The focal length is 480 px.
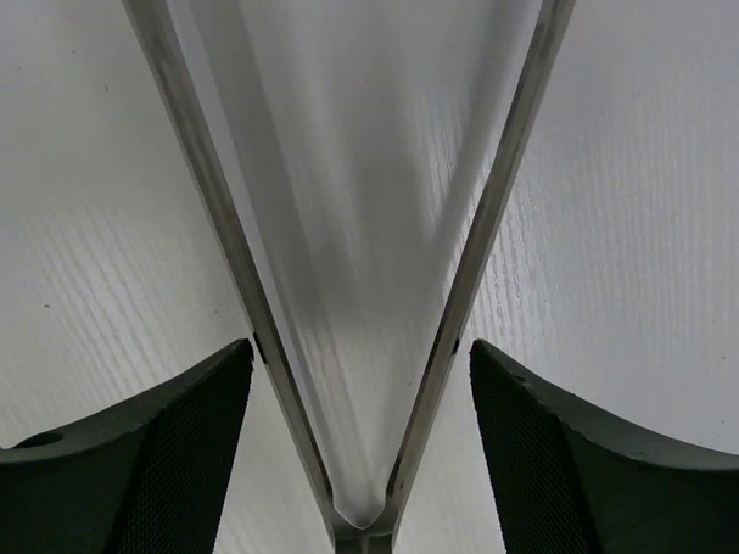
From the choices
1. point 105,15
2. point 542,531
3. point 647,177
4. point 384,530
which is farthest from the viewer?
point 384,530

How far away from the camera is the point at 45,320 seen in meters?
0.166

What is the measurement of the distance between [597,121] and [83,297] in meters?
0.182

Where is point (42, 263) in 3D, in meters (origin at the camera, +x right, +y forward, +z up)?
(-0.111, 0.159, 0.005)

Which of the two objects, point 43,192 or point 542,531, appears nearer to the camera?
point 542,531

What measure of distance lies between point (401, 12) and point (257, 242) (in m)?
0.084

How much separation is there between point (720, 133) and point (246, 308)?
16.9 centimetres

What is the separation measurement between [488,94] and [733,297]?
11.9cm

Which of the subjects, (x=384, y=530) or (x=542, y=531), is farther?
(x=384, y=530)

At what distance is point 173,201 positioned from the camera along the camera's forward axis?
15.5 centimetres

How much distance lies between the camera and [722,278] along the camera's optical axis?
0.562 ft

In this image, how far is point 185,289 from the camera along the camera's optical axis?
0.164 meters

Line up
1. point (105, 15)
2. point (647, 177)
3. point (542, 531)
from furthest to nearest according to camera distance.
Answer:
1. point (647, 177)
2. point (105, 15)
3. point (542, 531)

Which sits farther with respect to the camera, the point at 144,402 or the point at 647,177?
the point at 647,177

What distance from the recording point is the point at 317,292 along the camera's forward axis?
0.166 m

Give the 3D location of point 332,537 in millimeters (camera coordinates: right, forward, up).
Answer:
(-16, 199, -110)

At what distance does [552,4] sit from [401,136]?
0.193 ft

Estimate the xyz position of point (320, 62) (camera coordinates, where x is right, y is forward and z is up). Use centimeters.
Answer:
(-1.5, 14.4, 6.5)

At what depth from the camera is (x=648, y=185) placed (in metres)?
0.160

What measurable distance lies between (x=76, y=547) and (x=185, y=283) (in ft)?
0.359

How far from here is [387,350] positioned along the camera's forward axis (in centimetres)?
17.4

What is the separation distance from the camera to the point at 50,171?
0.151 meters

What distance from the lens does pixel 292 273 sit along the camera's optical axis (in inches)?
6.44
